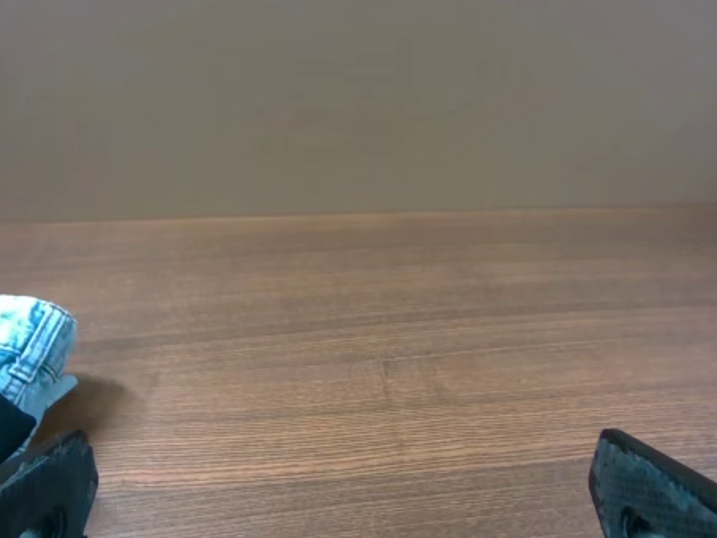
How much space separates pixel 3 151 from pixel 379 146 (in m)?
0.403

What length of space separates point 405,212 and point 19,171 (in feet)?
1.425

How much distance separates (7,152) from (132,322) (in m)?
0.277

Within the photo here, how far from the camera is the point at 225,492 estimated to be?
28.1cm

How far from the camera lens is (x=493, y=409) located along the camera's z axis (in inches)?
13.63

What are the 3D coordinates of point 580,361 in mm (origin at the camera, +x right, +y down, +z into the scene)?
(168, 70, 391)

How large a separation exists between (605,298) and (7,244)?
1.976ft

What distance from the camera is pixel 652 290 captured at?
48.7 cm

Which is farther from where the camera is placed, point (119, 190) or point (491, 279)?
point (119, 190)

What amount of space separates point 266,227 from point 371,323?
8.47 inches

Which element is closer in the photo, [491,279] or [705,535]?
[705,535]

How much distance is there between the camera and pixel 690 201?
68.7cm

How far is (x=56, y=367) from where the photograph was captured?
302 millimetres

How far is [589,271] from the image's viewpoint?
51.6 cm

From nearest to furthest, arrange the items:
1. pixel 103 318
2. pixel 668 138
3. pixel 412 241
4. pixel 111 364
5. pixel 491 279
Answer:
pixel 111 364 < pixel 103 318 < pixel 491 279 < pixel 412 241 < pixel 668 138

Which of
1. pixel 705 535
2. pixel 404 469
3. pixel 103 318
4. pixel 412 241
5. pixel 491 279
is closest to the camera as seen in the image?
pixel 705 535

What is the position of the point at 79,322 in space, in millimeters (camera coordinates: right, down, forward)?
(-229, 44, 416)

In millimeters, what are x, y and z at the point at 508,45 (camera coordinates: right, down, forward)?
(160, -238, 549)

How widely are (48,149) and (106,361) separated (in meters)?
0.295

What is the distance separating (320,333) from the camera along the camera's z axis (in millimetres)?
413

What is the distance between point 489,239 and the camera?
1.873 ft

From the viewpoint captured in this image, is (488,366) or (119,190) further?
(119,190)

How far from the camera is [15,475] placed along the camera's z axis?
0.072 metres
